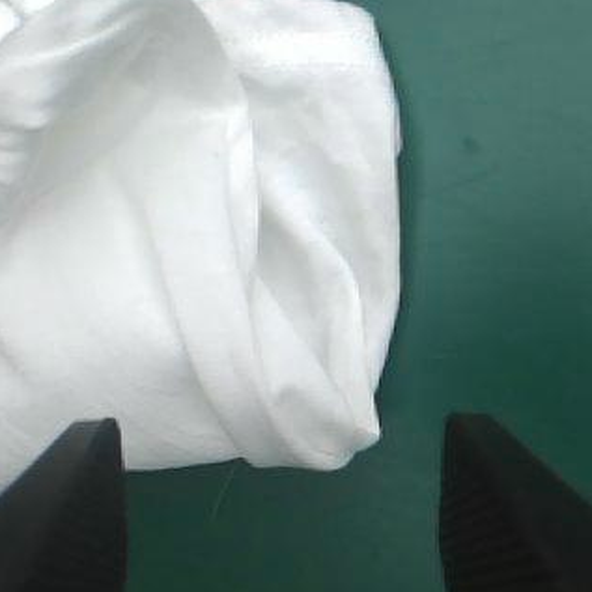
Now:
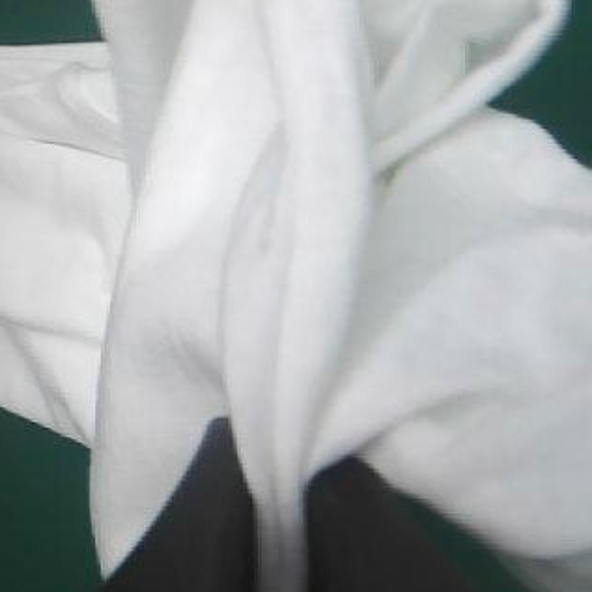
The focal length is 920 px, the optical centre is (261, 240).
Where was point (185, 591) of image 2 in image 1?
on the gripper
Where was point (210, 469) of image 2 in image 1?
on the gripper
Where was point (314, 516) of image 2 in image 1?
on the gripper
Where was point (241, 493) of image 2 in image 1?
on the gripper
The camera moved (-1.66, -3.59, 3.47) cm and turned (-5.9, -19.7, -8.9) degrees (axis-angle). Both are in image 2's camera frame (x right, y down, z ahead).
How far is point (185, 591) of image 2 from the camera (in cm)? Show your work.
Same point in image 1: it moves with the camera, so can't triangulate
Depth by eye ≈ 7.9 cm
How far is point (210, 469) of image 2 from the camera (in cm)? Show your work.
Same point in image 1: it moves with the camera, so can't triangulate
Depth by eye ≈ 10.1 cm
